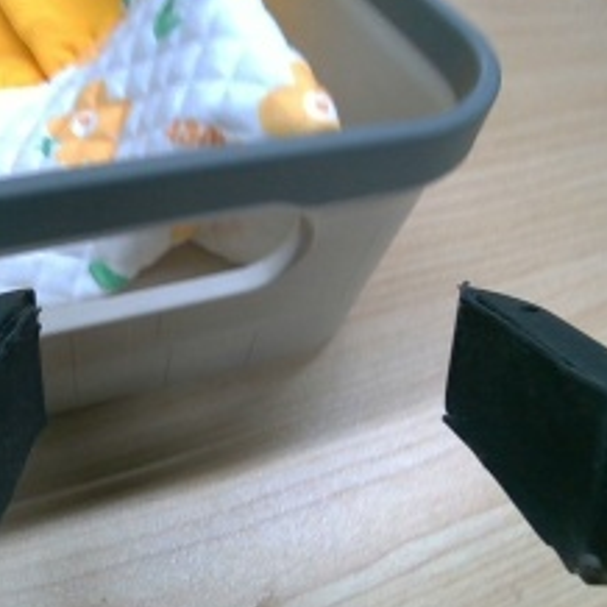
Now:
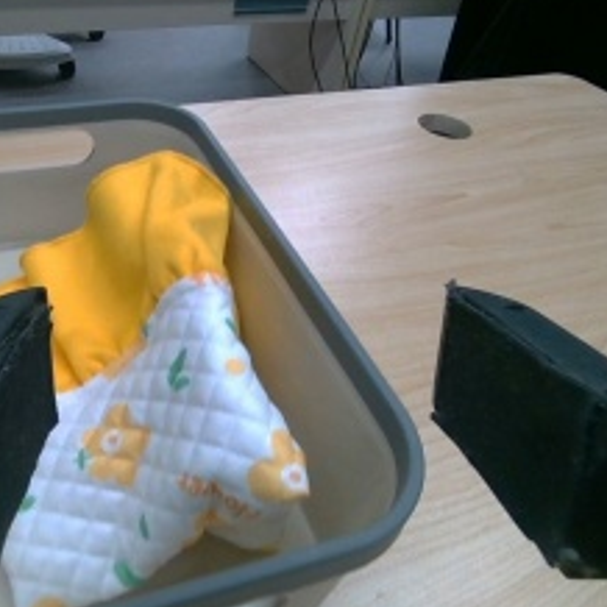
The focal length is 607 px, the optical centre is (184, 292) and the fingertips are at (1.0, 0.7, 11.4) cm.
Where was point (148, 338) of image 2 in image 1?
[130, 4]
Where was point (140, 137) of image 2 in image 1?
out of view
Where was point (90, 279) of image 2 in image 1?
out of view
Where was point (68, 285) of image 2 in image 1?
out of view
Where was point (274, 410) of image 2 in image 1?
[292, 48]
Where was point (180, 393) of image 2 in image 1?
[169, 38]
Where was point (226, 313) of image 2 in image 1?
out of view
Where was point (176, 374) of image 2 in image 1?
[165, 18]
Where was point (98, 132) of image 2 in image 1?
out of view
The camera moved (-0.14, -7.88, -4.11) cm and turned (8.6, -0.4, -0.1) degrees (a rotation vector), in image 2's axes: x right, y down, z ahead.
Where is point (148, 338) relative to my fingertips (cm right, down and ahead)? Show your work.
Same point in image 1: (130, 4)
Lens distortion: small
Without the rotation = (130, 4) rotated by (-8.6, 0.4, 0.1) degrees = (138, 109)
Disparity in y = 109 − 338 = -229 px
Pixels from centre = 109 − 292 = -183 px
Depth = (focal length × move down − pixels from centre × move ahead) / disparity = (607 × (-7.88) − (-183) × (-4.11)) / (-229) = (-4783.16 − 752.13) / (-229) = -5535.29 / (-229) = 24.2 cm
Right of the camera = (x − centre x) × depth / focal length = (148 − 184) × 24.2 / 607 = -1.4 cm
Down from the camera = (y − centre y) × depth / focal length = (338 − 292) × 24.2 / 607 = 1.8 cm
Offset = (right, down, depth) − fingertips = (-1.4, 1.8, 24.2) − (1.0, 0.7, 11.4) = (-2.4, 1.1, 12.8) cm
Would the fingertips close on that exact spot? no
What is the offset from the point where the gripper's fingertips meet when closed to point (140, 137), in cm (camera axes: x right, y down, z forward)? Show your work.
Same point in image 1: out of view, so can't triangulate
Depth ≈ 34.7 cm
Right of the camera = (x − centre x) × depth / focal length = (140 − 184) × 34.7 / 607 = -2.5 cm
Down from the camera = (y − centre y) × depth / focal length = (137 − 292) × 34.7 / 607 = -8.9 cm
Offset = (right, down, depth) − fingertips = (-2.5, -8.9, 34.7) − (1.0, 0.7, 11.4) = (-3.5, -9.6, 23.3) cm
Would the fingertips close on that exact spot? no
